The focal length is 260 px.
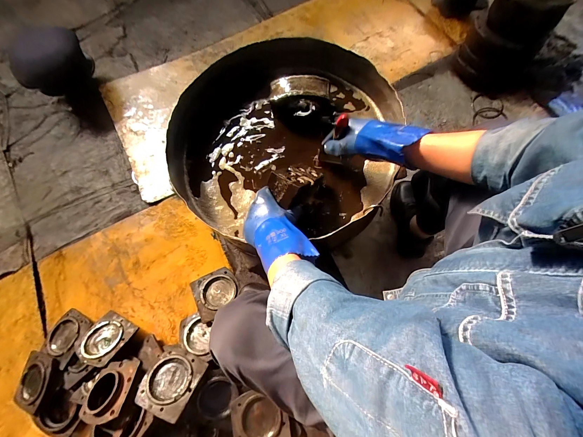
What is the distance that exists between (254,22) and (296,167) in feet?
3.741

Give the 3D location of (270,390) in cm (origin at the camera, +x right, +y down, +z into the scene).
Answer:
(-2.9, 24.6, 36.7)

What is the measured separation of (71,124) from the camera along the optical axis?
3.876 feet

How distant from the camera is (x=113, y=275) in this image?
0.938 meters

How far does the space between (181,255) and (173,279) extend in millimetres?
89

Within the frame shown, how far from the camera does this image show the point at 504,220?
0.283 meters

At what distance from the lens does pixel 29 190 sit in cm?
110.3

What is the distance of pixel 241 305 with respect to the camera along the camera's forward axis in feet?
1.340

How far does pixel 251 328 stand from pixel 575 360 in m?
0.340

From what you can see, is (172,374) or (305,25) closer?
(172,374)

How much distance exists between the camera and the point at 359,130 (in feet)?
1.793

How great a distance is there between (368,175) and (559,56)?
1266 millimetres

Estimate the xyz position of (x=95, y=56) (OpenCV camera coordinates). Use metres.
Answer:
(-1.060, -0.872, 1.383)

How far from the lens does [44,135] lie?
1189mm

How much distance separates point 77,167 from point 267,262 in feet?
3.750

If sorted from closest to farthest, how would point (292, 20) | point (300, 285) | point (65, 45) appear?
1. point (300, 285)
2. point (65, 45)
3. point (292, 20)

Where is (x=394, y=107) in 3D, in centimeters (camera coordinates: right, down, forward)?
(29.5, -31.7, 73.4)

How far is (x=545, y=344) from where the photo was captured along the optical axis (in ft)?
0.506

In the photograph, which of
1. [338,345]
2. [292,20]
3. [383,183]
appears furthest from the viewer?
[292,20]

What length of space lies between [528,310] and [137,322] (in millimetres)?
1031

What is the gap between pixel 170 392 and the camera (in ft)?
2.275

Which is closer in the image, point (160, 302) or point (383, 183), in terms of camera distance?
point (383, 183)

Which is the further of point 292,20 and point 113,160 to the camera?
point 292,20
